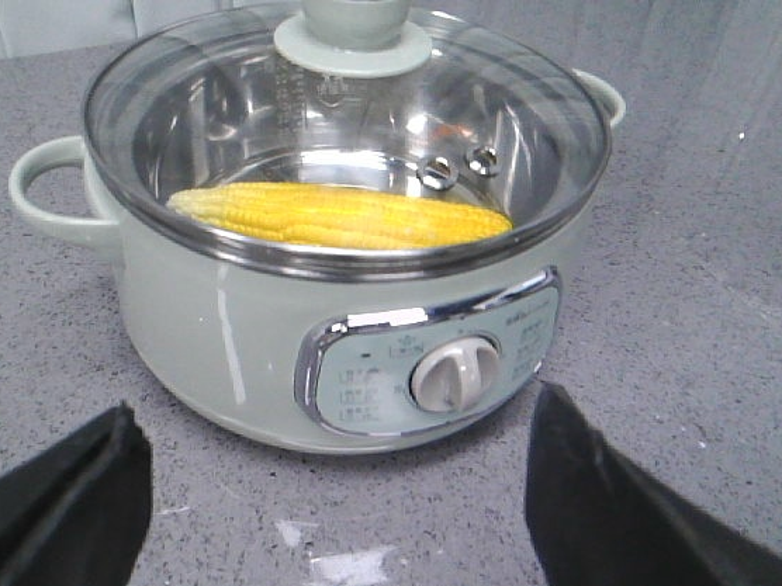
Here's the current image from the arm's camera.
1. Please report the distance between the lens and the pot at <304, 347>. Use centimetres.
~26.8 cm
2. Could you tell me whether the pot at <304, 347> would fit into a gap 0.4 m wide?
yes
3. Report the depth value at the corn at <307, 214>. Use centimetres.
~33.8 cm
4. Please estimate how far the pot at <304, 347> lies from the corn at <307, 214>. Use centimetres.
~9.4 cm
